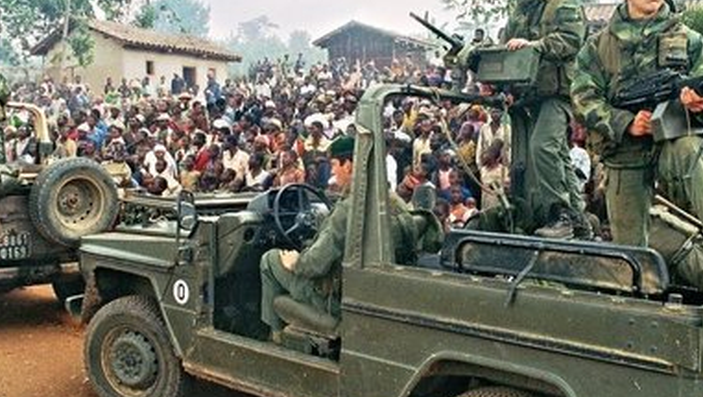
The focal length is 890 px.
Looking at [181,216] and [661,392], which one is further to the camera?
[181,216]

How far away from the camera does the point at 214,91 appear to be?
23474 millimetres

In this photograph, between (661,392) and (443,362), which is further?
(443,362)

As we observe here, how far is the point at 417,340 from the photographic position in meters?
3.74

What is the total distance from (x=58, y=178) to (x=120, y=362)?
231 cm

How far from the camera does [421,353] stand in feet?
12.2

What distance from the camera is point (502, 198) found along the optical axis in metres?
4.41

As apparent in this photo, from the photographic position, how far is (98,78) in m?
32.1

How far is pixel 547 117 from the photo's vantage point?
182 inches

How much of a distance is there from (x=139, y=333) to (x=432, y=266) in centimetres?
201

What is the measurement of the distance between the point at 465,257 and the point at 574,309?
64 centimetres

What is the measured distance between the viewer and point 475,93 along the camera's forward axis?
15.2ft

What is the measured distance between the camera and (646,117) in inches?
151

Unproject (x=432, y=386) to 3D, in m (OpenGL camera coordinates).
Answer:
(0.35, -0.82, -3.86)

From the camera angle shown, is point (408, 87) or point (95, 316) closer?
point (408, 87)

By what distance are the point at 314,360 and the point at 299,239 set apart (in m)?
0.96

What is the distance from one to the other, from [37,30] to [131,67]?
5.43m

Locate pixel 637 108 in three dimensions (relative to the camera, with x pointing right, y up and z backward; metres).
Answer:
(1.29, 0.41, -3.99)

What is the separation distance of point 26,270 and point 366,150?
410 cm

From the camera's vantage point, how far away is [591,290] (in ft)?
11.3

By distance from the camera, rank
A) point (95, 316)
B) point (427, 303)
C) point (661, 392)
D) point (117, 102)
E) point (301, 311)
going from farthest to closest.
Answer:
point (117, 102) > point (95, 316) > point (301, 311) > point (427, 303) > point (661, 392)

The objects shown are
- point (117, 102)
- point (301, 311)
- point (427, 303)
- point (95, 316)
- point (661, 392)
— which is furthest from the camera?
point (117, 102)

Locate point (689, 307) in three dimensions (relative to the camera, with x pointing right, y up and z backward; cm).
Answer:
(116, -37, -304)
